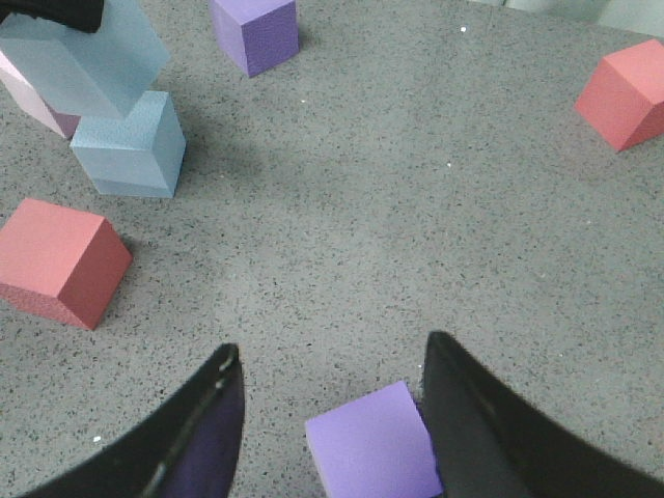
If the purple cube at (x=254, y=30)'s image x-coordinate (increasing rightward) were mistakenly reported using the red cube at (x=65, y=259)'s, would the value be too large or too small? too small
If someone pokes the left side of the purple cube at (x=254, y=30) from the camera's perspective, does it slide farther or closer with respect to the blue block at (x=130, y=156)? farther
